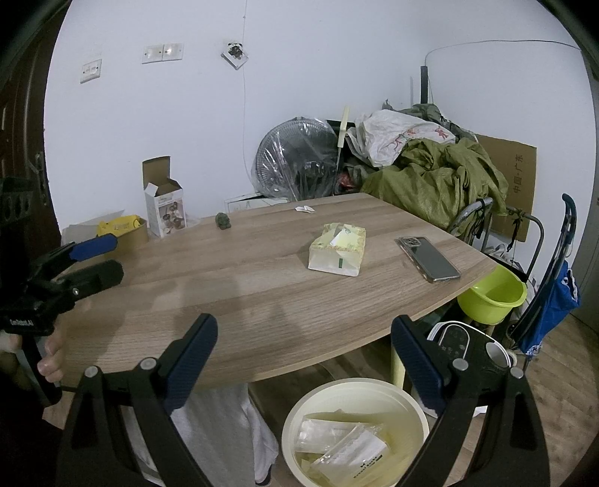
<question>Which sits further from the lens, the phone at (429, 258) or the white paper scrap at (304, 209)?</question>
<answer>The farther one is the white paper scrap.</answer>
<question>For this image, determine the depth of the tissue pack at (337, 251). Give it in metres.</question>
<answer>That's 0.380 m.</answer>
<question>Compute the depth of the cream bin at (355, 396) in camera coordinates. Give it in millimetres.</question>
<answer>It's roughly 352 mm from the lens.</answer>
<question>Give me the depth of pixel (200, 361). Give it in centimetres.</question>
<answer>That's 8.5 cm.</answer>
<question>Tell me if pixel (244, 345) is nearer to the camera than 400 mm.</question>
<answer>yes</answer>
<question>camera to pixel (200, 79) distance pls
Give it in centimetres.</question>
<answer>Estimated at 64.6 cm.</answer>
